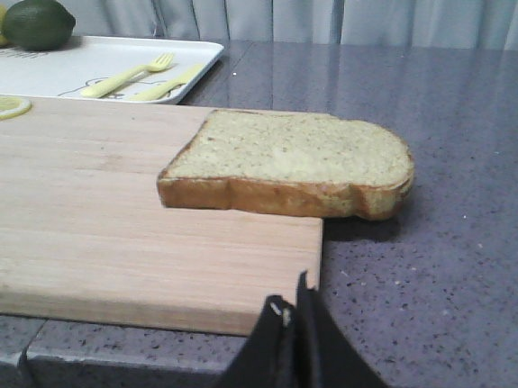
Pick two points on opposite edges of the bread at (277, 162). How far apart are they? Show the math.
Real span ~ 14.2 cm
Opposite edges: (176, 156), (413, 171)
Span in the image = sqrt((413 - 176)**2 + (171 - 156)**2) = 237 px
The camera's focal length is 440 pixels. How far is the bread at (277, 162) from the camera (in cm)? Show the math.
Depth = focal length * real span / span in the image = 440 * 14.2 / 237 = 26.4 cm
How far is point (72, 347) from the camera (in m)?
0.186
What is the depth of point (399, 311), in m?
0.208
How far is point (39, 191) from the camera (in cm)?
26.3
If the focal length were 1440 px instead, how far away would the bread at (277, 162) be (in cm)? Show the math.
Depth = focal length * real span / span in the image = 1440 * 14.2 / 237 = 86.3 cm
